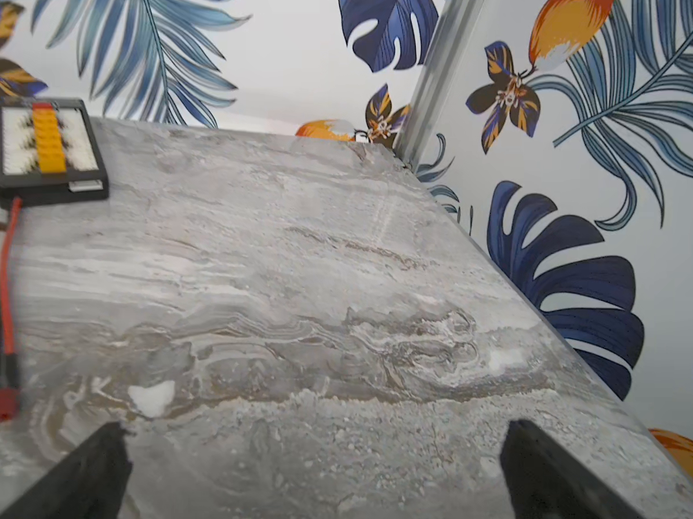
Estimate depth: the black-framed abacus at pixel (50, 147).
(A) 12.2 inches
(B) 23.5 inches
A
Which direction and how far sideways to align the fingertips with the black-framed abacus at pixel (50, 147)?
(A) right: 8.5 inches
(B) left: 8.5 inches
B
